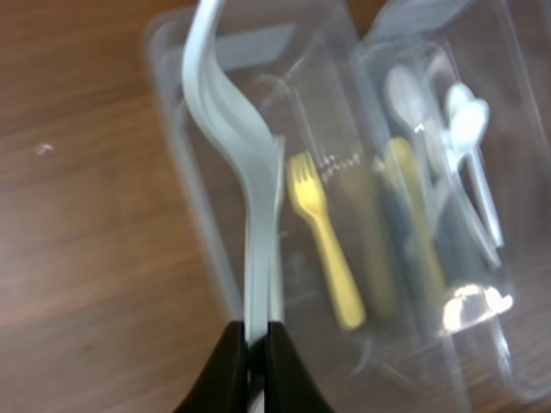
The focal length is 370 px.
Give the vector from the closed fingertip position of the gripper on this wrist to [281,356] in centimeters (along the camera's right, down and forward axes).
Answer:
(0.6, -0.5, -2.2)

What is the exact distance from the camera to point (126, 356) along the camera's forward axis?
11.35 inches

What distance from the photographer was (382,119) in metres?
0.36

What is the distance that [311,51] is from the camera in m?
0.33

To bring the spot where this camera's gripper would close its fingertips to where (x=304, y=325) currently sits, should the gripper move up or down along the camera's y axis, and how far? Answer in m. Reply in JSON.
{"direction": "down", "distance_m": 0.070}

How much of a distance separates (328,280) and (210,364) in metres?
0.28

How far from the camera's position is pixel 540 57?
41.5 cm

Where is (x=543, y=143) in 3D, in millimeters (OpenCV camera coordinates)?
(288, -67, 410)

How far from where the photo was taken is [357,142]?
35.1cm

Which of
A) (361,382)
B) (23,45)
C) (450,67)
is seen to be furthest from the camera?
(450,67)

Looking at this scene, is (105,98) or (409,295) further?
(409,295)

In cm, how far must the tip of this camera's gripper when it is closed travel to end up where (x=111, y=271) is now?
23.1

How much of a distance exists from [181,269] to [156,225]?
1.63 inches

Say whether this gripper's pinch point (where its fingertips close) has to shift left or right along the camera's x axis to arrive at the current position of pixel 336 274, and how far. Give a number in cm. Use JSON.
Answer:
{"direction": "right", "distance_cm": 5.9}

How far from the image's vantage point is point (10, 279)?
0.27 m

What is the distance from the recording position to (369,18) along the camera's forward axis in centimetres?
36.0

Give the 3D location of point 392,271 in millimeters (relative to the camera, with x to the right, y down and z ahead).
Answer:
(109, 61, 353)

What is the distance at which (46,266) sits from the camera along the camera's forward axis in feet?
0.91

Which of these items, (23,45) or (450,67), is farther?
(450,67)

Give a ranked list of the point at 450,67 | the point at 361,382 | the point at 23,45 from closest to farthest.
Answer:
1. the point at 23,45
2. the point at 361,382
3. the point at 450,67

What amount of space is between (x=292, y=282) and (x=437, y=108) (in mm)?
218

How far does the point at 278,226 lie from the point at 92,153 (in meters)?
0.16

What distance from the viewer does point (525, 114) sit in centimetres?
40.5

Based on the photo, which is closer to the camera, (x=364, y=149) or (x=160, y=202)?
(x=160, y=202)

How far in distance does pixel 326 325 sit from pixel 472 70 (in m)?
0.30

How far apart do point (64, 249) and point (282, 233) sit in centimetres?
17.6

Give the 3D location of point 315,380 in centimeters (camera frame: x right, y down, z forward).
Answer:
(3.5, 15.3, 32.8)
